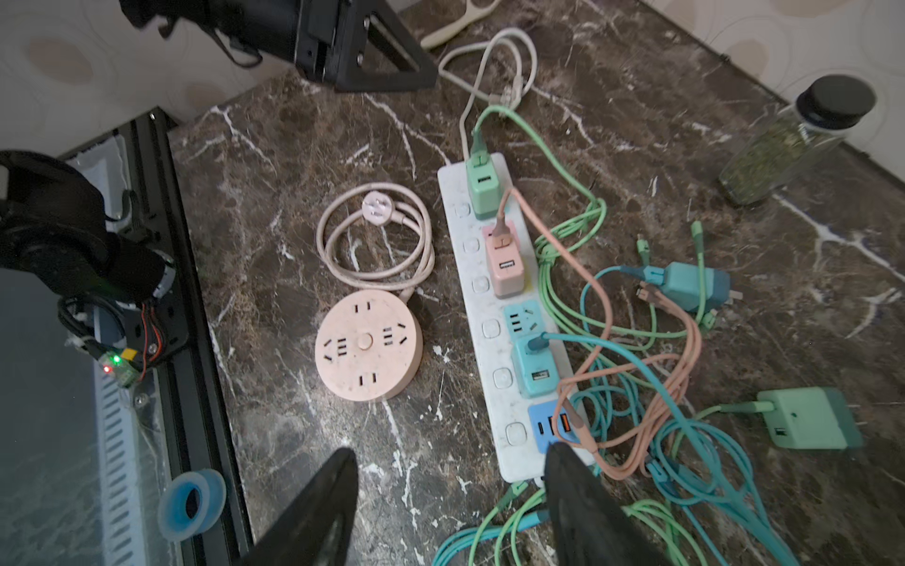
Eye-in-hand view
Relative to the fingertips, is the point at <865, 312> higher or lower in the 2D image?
The point at <865, 312> is higher in the 2D image.
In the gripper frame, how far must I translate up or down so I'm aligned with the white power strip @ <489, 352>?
Go 9.5 cm down.
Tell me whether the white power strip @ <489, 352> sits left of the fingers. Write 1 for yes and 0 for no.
0
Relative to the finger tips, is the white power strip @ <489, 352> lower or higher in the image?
The white power strip @ <489, 352> is higher in the image.
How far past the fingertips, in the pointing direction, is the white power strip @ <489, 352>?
The white power strip @ <489, 352>: 16.5 cm.
